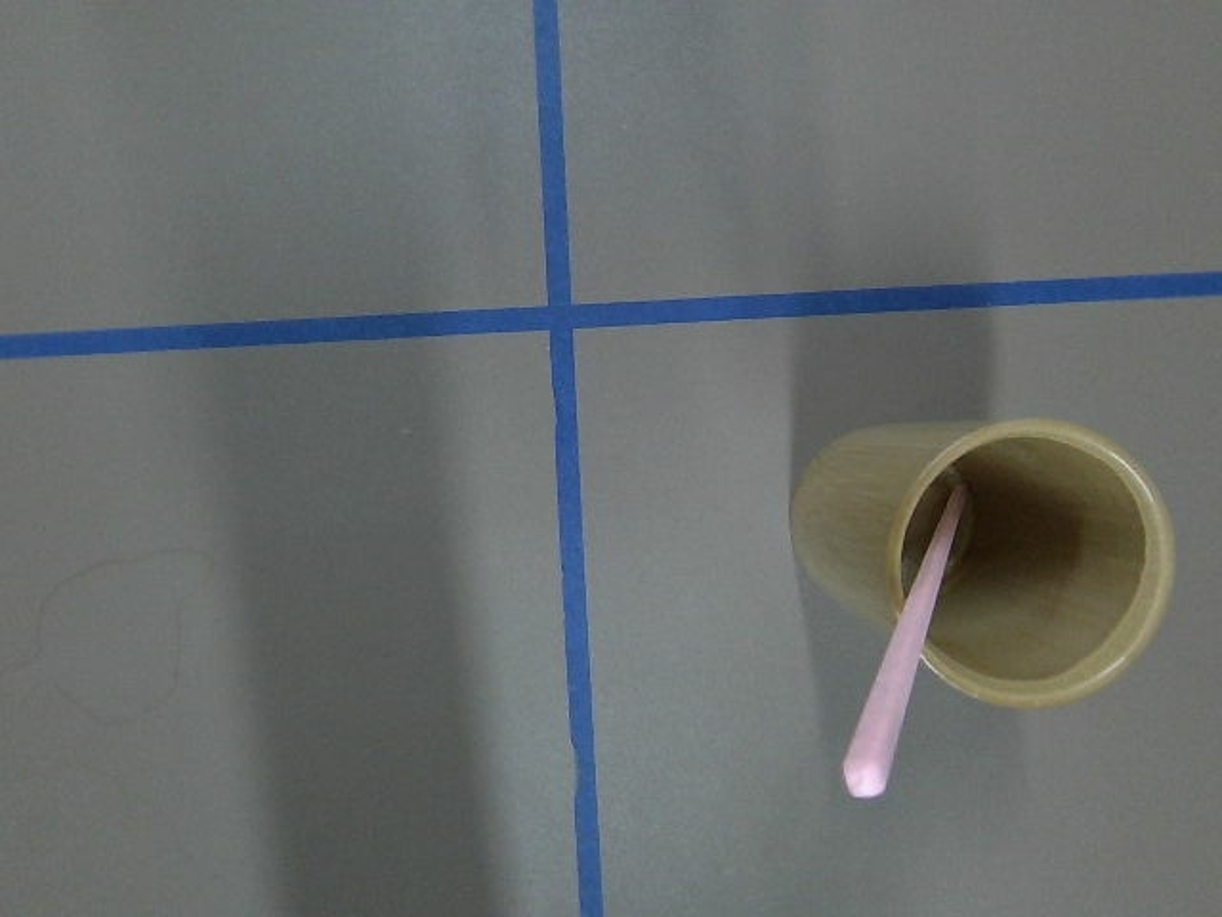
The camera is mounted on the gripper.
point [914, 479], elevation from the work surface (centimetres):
12.6
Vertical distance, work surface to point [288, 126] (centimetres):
0.0
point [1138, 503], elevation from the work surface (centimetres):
12.6
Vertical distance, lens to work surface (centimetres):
37.4
